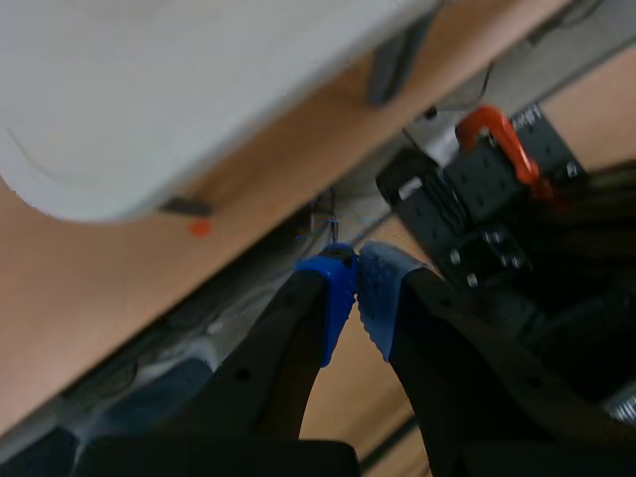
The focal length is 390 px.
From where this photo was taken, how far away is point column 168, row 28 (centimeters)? approx. 22.1cm
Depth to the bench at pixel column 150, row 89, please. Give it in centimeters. approx. 22.2cm
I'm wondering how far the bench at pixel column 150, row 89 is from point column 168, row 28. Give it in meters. approx. 0.036m
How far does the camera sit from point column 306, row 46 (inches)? approx. 8.7in
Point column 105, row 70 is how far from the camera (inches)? approx. 8.7in
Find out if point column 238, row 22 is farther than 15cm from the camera yes
